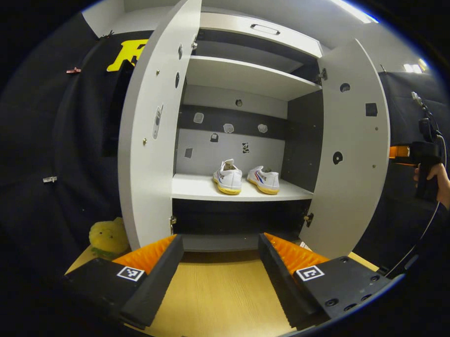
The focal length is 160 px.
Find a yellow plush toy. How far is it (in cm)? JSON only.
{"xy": [107, 233], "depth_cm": 41.4}
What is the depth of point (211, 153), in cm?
66.9
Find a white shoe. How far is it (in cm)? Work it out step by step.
Pixel: (228, 174)
Edge pixels: (218, 186), (240, 170)
Span in the image = sqrt((240 - 218)^2 + (186 - 170)^2) = 27 px
Real span ≈ 8.2 cm
Depth = focal length * real span / span in the image = 160 * 8.2 / 27 = 48.6 cm
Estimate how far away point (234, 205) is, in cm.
70.6
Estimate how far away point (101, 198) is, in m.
0.67
